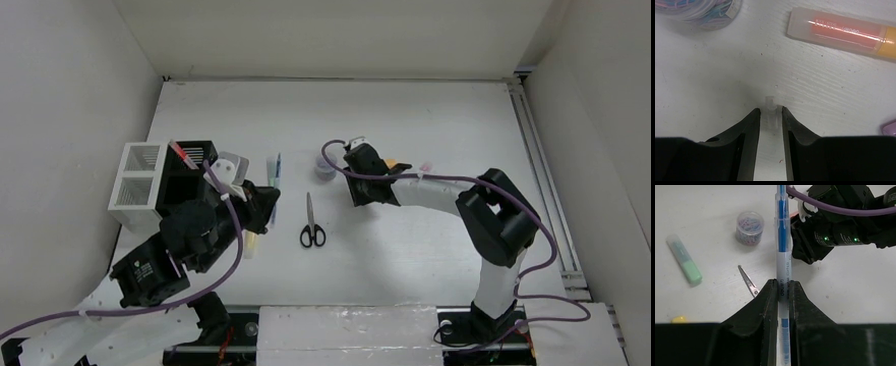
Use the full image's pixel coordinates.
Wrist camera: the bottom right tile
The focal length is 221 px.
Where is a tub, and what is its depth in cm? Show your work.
Pixel: (750, 227)
Endpoints: (748, 245), (751, 211)
Span in pixels = sqrt((751 - 748)**2 + (245 - 211)**2) = 34 px
Actual span ~ 7.3 cm
Distance from the camera = focal length * actual span / span in pixels = 221 * 7.3 / 34 = 47.4 cm
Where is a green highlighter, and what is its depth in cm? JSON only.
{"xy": [684, 259], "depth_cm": 42.9}
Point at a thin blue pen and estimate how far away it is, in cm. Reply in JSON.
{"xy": [782, 235], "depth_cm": 12.9}
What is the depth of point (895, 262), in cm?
58.1
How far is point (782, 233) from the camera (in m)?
0.13
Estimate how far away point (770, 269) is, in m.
0.48
